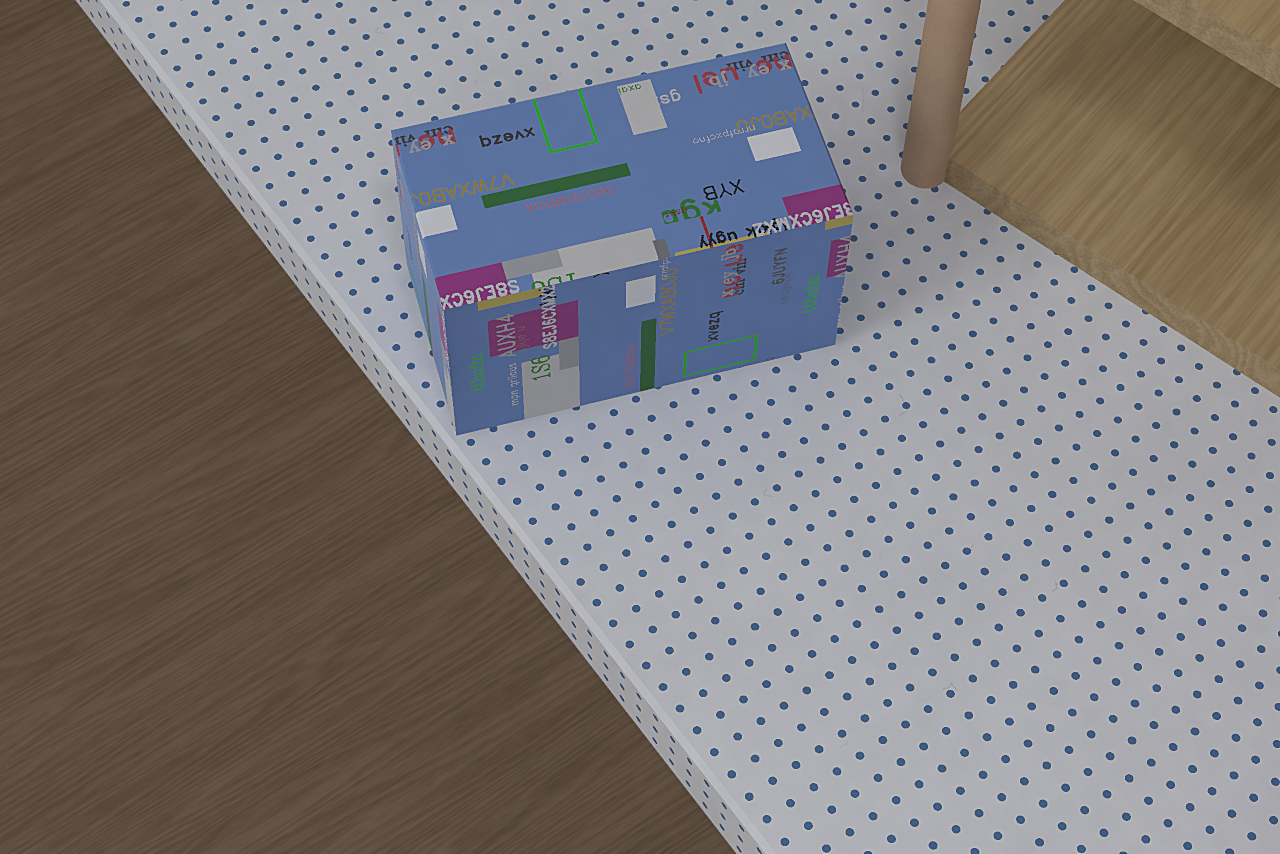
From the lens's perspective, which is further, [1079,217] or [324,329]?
[324,329]

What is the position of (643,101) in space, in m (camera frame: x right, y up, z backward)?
(0.001, 0.099, -0.796)

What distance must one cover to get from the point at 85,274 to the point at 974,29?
126.3 cm

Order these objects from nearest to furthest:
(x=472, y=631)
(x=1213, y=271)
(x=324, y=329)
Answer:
1. (x=1213, y=271)
2. (x=472, y=631)
3. (x=324, y=329)

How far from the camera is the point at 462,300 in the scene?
0.76m

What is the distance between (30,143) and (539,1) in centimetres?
119.2

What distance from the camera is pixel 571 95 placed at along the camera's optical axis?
2.614 ft

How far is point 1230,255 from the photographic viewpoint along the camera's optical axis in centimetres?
84.4

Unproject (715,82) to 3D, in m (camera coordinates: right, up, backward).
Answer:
(0.023, 0.105, -0.800)

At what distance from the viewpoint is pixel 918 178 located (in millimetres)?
868

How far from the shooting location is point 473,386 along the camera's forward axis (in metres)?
0.80

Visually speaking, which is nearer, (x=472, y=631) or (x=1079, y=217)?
(x=1079, y=217)

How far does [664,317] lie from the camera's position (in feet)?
2.61

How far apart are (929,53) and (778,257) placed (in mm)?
86

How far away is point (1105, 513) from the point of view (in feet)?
2.66

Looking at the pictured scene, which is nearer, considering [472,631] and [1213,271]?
[1213,271]

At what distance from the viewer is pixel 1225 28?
72.7cm

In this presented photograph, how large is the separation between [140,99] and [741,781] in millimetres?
1388

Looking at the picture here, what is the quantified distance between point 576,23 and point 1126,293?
0.21m

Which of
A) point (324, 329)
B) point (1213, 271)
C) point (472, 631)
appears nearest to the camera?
point (1213, 271)

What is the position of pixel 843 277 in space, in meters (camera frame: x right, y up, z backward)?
(0.062, 0.046, -0.806)

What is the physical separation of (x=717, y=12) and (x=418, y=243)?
0.17 m

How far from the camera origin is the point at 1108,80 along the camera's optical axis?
2.882ft
